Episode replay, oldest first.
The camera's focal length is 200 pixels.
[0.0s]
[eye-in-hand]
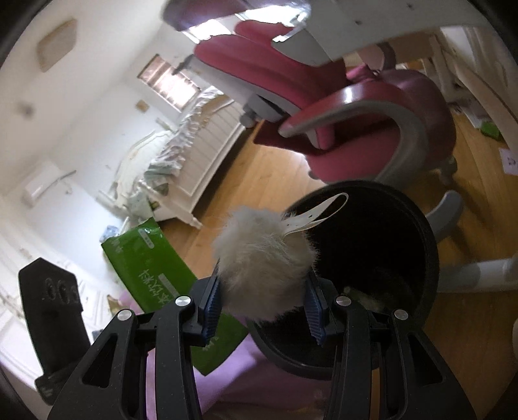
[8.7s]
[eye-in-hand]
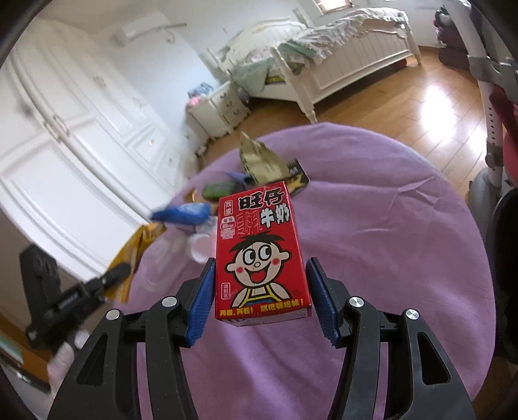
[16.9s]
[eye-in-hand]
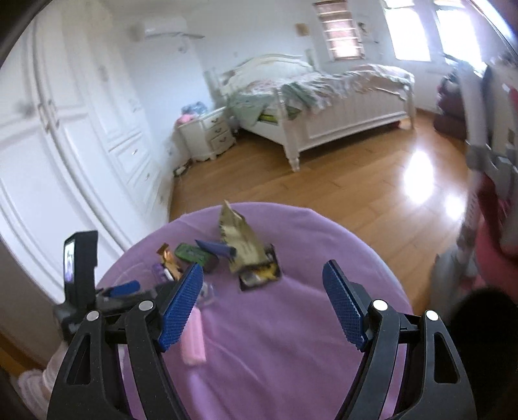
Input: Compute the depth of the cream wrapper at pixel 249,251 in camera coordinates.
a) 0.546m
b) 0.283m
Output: b)
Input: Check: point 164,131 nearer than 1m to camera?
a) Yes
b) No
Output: b)
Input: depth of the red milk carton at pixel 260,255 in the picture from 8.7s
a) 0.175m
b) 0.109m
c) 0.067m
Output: b)
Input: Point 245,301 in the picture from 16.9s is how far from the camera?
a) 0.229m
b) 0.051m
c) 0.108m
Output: a)
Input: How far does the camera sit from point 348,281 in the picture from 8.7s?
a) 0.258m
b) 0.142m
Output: b)
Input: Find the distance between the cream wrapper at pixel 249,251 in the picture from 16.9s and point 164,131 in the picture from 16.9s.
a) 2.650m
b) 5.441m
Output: a)
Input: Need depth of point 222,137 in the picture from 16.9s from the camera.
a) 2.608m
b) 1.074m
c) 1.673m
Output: a)
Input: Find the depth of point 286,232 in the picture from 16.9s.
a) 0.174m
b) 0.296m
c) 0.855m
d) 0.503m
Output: b)
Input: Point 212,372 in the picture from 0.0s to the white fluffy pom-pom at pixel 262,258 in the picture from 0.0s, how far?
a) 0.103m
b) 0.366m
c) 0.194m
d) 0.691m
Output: c)
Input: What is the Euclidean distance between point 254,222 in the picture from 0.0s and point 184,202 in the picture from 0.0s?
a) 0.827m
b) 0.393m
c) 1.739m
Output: c)
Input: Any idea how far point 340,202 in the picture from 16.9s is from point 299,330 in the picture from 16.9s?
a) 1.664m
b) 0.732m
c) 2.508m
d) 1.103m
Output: d)
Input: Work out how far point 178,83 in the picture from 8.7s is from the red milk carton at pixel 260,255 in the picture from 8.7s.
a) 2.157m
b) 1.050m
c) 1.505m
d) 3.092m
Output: d)
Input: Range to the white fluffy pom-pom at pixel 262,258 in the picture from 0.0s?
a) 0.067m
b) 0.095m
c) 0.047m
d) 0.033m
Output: b)
